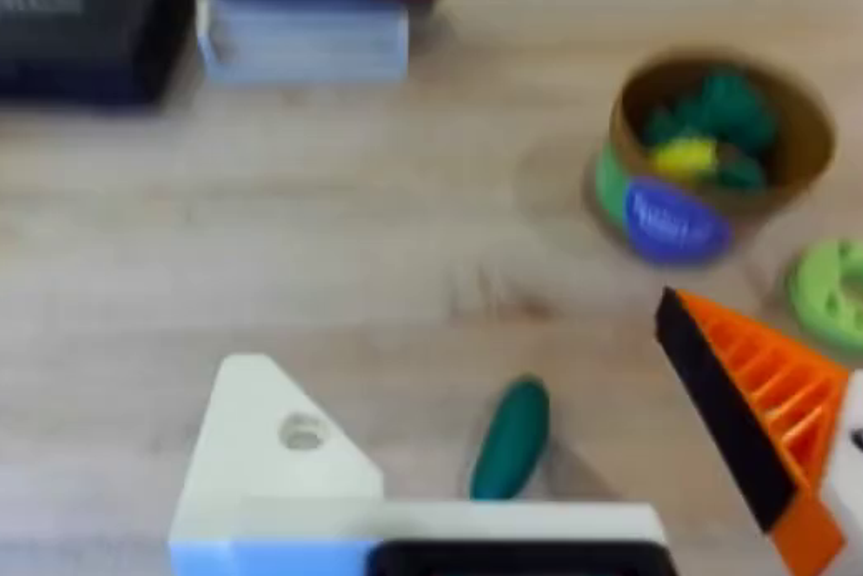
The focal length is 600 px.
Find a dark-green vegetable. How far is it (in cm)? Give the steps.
Position in the image: (511, 435)
Endpoints: (488, 431), (542, 452)
Size in pixels = √((542 - 488)² + (452 - 431)²) = 58 px
Physical size ≈ 3.4 cm
Depth = focal length × physical size / size in pixels = 600 × 3.4 / 58 = 35.2 cm
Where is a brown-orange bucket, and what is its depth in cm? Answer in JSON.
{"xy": [707, 141], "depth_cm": 38.1}
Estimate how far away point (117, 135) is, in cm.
52.3
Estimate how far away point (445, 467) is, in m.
0.39
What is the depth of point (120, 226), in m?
0.48
